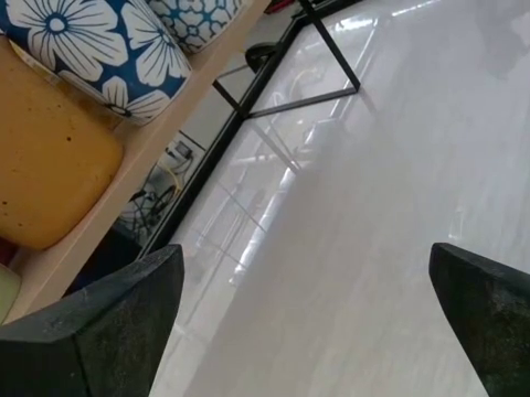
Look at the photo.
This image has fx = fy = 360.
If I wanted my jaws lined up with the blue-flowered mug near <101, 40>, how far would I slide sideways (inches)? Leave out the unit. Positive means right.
-4.6

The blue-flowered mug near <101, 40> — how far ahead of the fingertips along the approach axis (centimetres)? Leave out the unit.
14.3

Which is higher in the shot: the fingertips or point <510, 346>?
the fingertips

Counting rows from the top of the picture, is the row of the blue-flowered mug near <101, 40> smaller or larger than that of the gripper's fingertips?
smaller

